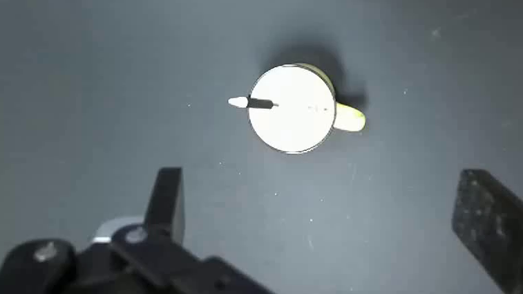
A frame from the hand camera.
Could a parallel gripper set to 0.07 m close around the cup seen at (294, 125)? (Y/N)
N
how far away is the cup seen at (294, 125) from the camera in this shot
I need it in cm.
The camera is 54.7 cm from the cup seen at (294, 125).
